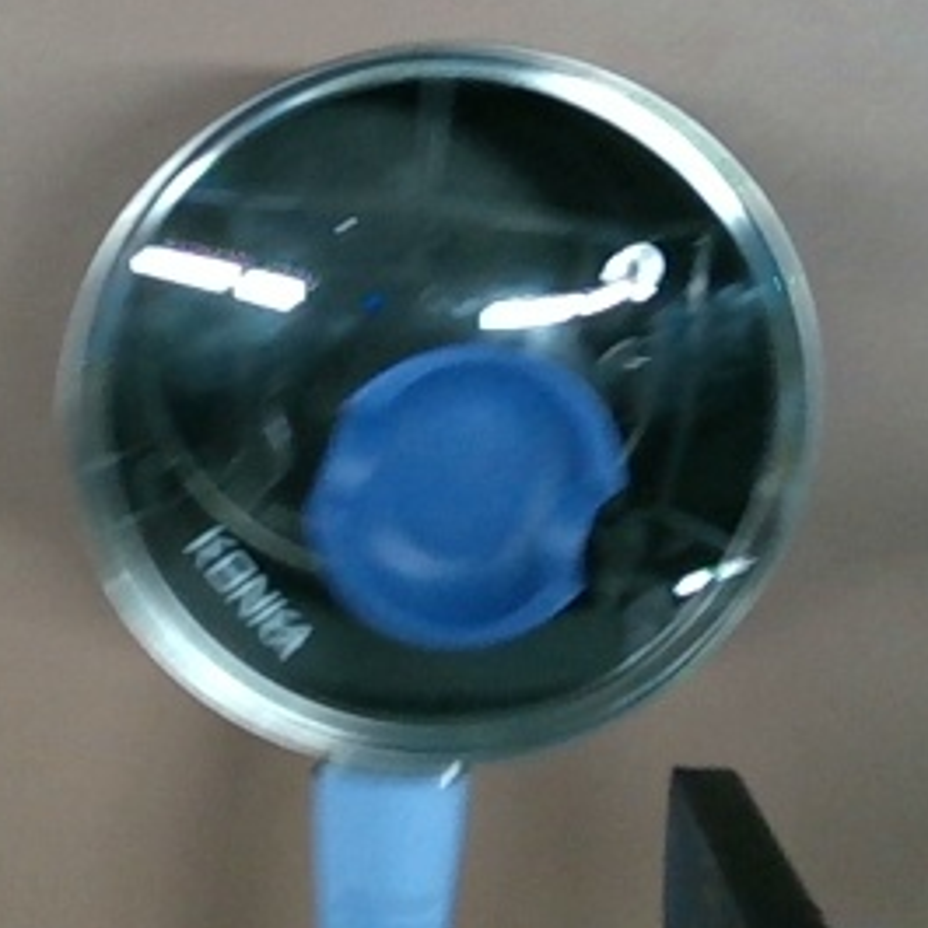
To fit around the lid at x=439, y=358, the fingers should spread 17.0 cm.
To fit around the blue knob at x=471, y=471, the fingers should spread 5.4 cm.
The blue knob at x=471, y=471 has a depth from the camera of 26.3 cm.
